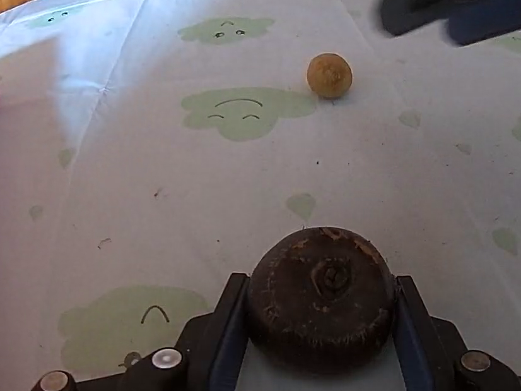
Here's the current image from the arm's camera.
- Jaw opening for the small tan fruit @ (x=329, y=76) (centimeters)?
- 2.3cm.
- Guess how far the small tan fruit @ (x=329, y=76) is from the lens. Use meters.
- 0.190m.
